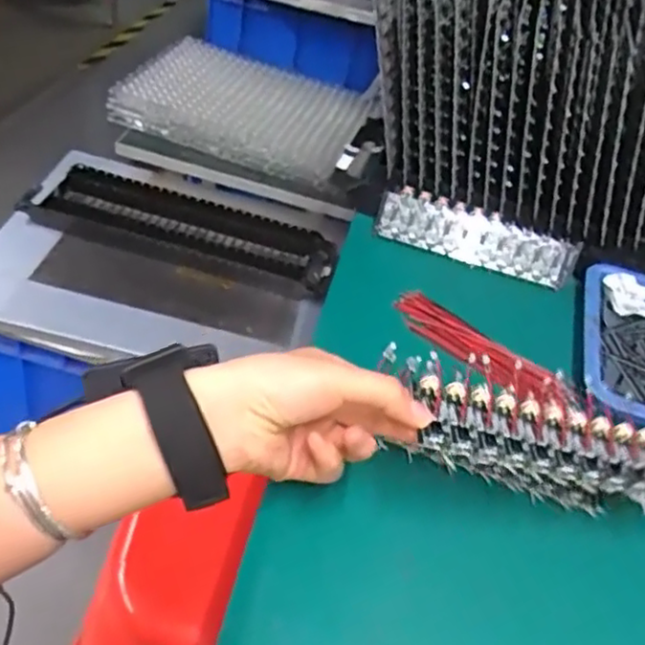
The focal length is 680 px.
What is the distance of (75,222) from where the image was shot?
1.011 meters

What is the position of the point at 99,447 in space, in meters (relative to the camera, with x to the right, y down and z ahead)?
(-0.103, 0.057, 0.313)

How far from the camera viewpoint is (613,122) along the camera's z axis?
1.852 ft

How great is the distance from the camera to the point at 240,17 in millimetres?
1480

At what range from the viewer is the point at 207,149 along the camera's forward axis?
1140 millimetres

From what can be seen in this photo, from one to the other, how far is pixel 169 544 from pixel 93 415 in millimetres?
475

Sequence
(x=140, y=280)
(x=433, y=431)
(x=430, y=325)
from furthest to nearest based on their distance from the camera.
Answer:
(x=140, y=280)
(x=430, y=325)
(x=433, y=431)

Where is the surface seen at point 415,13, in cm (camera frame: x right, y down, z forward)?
(7.6, -25.2, 55.6)

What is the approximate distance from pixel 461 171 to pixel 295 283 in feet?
1.432

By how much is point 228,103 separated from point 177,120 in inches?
4.66

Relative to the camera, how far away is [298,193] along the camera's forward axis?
1149 millimetres

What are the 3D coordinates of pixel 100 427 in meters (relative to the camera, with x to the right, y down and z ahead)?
(-0.103, 0.049, 0.316)

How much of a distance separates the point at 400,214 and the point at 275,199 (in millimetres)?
578

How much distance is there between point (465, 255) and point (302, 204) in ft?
1.961

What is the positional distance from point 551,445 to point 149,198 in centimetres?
86.1

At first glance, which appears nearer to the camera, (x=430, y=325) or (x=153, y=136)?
(x=430, y=325)

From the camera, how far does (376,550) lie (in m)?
0.379

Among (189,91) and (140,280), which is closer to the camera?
(140,280)

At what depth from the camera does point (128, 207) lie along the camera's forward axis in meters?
1.084

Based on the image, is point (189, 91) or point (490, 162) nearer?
point (490, 162)

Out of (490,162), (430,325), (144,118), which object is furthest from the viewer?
(144,118)

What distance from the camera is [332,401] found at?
1.087ft

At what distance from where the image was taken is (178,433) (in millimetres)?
310
